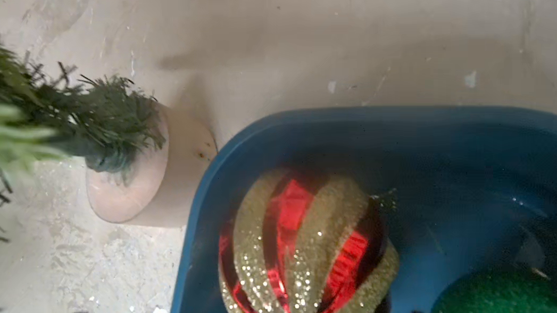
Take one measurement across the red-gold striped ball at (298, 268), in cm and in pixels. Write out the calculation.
Actual size ≈ 6.8 cm
Opposite edges: (218, 259), (394, 279)
Apparent size = √((394 − 218)² + (279 − 259)²) = 177 px
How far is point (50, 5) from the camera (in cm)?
45.2
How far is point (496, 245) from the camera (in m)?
0.153
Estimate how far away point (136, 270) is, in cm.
26.4
